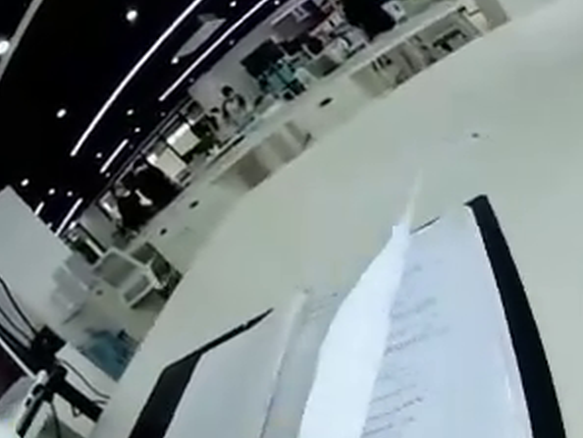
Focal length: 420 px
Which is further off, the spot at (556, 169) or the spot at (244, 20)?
The spot at (244, 20).
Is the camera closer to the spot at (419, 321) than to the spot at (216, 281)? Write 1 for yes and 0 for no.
1
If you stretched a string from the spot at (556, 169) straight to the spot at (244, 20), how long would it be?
6677 mm.
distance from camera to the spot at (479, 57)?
732 mm.
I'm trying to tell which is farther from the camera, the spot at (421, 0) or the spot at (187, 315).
The spot at (421, 0).
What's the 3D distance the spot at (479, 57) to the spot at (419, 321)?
683 mm.
